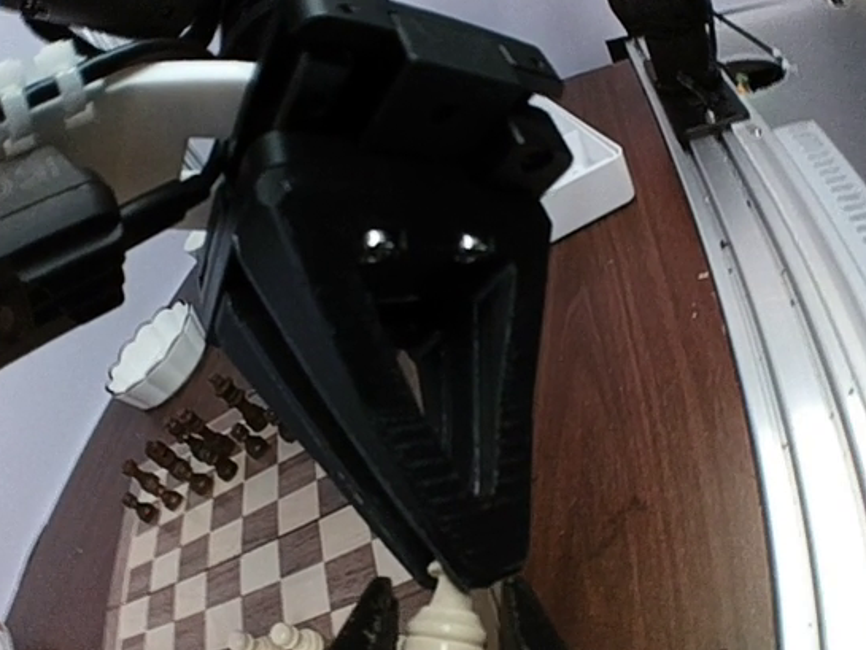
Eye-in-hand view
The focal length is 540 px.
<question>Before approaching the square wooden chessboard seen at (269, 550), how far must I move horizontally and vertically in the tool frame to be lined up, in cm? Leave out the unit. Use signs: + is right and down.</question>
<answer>(-10.5, 14.8)</answer>
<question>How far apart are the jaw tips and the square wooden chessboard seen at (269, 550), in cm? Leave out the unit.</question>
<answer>22.7</answer>
